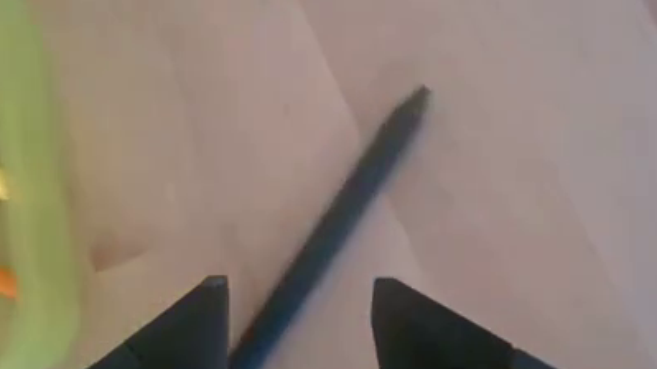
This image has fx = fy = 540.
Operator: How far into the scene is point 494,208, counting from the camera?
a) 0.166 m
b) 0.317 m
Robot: a) 0.166 m
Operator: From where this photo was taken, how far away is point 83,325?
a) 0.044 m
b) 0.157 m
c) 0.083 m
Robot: b) 0.157 m
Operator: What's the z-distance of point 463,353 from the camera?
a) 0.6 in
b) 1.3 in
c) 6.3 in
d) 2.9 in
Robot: d) 2.9 in
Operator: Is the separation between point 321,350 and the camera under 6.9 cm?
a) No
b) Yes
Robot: a) No
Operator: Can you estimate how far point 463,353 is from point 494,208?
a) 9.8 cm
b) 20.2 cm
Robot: a) 9.8 cm
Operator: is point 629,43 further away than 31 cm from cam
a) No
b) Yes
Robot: a) No
